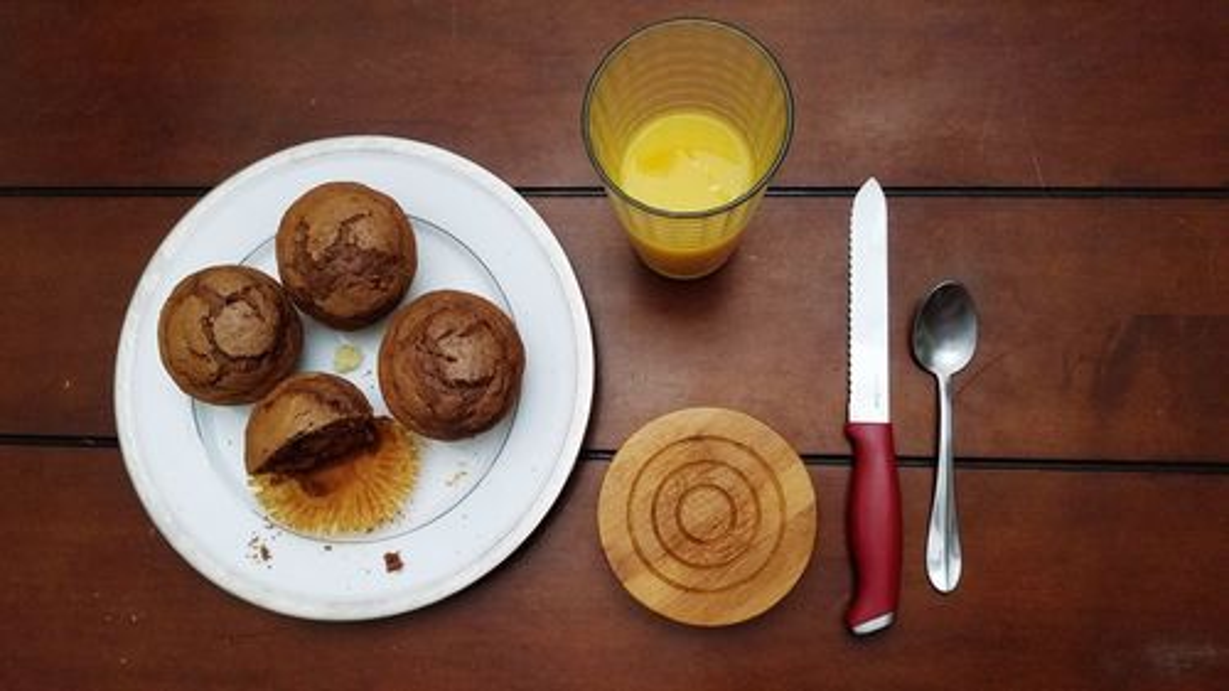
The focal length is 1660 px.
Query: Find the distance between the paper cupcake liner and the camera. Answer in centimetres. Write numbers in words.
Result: eighty-five centimetres
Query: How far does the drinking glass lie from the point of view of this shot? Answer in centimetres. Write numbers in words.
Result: eighty-seven centimetres
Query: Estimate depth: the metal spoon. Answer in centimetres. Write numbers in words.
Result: eighty-six centimetres
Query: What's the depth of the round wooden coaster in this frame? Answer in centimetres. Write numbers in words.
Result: eighty-three centimetres
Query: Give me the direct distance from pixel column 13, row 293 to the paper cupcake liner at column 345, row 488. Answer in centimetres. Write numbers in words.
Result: twenty-two centimetres
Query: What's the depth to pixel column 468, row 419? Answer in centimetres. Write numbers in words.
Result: eighty-one centimetres
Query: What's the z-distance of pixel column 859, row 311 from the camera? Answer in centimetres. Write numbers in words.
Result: eighty-seven centimetres
